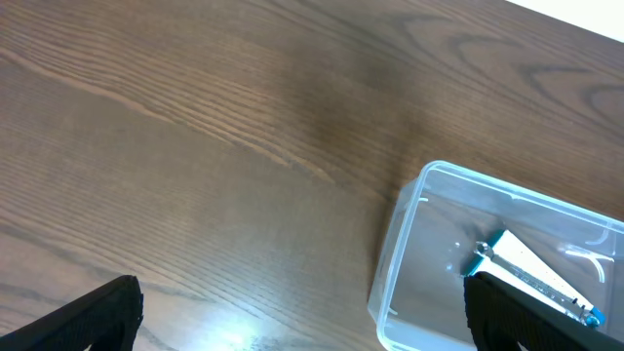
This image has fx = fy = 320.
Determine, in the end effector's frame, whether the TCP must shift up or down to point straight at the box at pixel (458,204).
down
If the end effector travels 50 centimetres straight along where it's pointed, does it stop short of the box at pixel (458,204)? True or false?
false
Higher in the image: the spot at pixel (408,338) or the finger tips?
the finger tips
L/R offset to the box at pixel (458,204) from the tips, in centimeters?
right: 18
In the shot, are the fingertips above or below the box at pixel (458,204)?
below
